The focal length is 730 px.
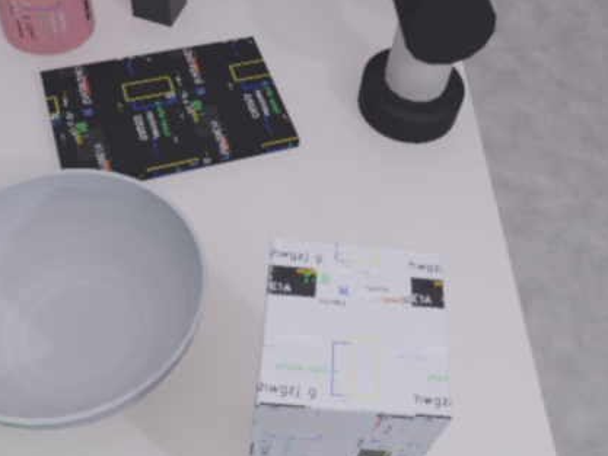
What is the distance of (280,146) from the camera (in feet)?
1.86

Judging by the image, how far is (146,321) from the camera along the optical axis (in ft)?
1.57

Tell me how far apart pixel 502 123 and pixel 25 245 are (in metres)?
1.39

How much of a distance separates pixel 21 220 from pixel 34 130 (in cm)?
11.7

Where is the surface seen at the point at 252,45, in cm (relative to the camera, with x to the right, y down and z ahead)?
(-4.4, -15.6, 62.2)

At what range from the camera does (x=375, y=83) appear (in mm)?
575

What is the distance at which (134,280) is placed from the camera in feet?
1.61

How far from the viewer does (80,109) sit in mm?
565

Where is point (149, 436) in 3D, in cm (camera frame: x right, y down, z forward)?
(-9.1, 12.3, 44.6)

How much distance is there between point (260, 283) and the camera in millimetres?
508

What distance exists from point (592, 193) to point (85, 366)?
1383mm

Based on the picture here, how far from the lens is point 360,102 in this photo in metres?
0.59

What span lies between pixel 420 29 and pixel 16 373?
338 millimetres

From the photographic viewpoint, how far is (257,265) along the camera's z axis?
0.52 metres

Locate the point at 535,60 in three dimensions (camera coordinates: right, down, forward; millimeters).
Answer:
(589, -425, 1818)

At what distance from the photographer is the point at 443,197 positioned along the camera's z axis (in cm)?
56.3
